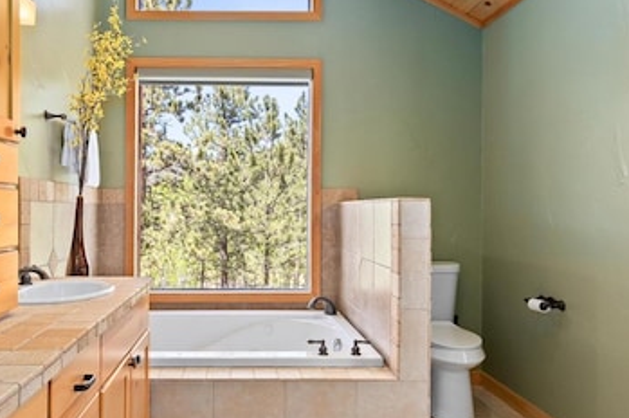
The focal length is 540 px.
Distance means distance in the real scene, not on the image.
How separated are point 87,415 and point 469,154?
9.86ft

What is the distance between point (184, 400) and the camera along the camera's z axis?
7.06ft

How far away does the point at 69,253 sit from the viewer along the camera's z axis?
8.48ft

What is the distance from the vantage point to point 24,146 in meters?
2.05

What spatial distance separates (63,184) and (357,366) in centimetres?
166

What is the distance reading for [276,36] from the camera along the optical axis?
342cm

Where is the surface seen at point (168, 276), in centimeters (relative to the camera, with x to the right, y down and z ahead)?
(-95, 43, 335)

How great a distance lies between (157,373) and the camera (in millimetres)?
2173

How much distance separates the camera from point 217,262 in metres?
3.40

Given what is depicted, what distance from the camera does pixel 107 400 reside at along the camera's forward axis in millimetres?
1407

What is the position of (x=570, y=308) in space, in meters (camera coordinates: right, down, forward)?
(1.19, 0.47, 2.71)

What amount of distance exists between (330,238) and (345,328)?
68 cm

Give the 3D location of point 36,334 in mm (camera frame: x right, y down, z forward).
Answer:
(-605, 272, 1100)

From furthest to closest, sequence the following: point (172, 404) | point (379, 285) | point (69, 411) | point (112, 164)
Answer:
point (112, 164)
point (379, 285)
point (172, 404)
point (69, 411)

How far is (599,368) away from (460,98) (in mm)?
1838

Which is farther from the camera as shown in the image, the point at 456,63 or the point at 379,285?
the point at 456,63

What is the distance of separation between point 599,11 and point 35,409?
273 cm

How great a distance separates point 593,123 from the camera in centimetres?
260

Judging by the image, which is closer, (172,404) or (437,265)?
(172,404)

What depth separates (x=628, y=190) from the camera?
2.38m

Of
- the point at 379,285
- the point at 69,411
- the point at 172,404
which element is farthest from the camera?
the point at 379,285

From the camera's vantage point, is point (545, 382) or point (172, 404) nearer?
point (172, 404)

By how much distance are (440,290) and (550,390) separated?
79 centimetres
